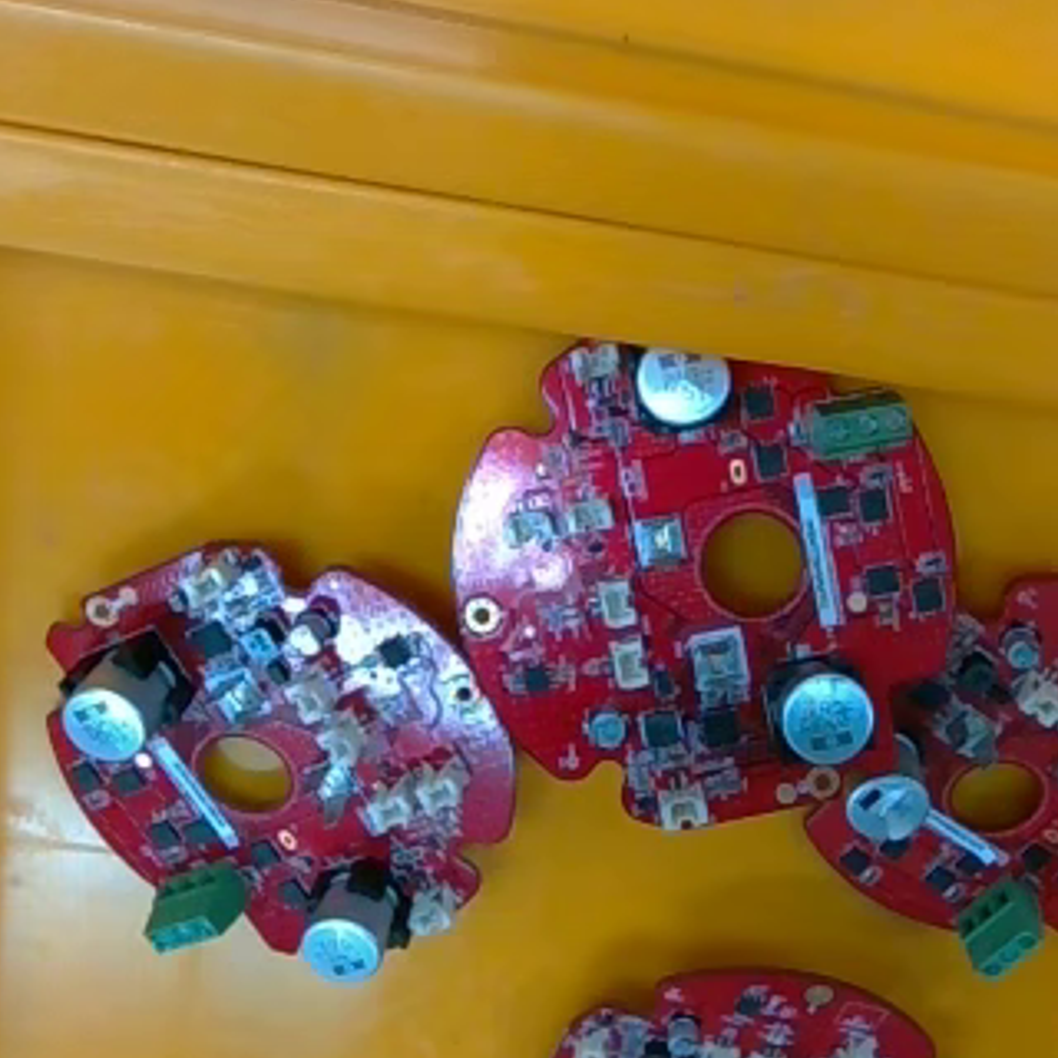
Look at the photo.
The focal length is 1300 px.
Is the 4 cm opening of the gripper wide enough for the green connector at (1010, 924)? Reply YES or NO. YES
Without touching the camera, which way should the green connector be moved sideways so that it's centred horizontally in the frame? Left
